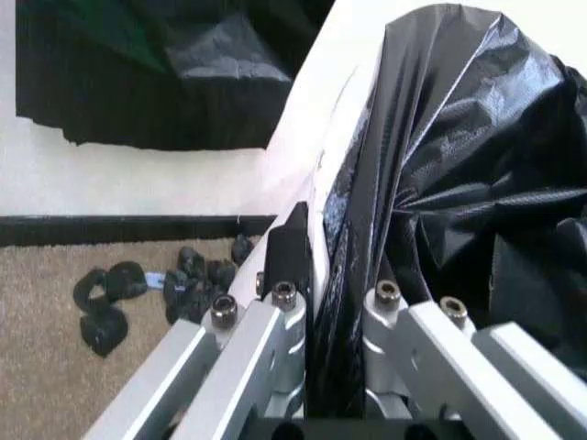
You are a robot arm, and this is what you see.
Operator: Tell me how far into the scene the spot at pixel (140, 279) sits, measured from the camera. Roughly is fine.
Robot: 546 mm
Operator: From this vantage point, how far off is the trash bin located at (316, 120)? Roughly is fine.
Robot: 599 mm
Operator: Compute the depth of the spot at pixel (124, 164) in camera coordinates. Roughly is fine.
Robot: 473 mm
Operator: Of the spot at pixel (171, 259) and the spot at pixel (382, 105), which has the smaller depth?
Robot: the spot at pixel (382, 105)
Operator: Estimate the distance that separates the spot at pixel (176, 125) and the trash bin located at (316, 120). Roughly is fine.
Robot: 291 mm
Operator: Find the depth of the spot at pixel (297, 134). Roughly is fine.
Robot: 599 mm
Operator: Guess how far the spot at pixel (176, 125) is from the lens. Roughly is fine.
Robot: 403 mm
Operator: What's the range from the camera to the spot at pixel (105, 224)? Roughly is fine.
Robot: 521 mm
